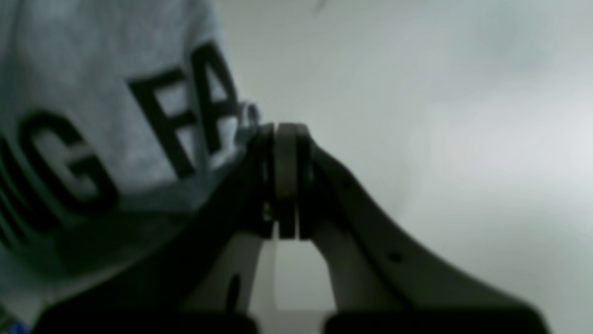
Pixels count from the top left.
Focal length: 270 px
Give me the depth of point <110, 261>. about 13.0 cm
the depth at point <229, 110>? about 12.5 cm
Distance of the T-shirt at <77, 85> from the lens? about 12.2 cm
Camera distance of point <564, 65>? about 13.0 cm
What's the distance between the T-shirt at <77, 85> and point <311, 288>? about 15.3 cm
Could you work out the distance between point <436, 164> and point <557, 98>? about 6.6 cm
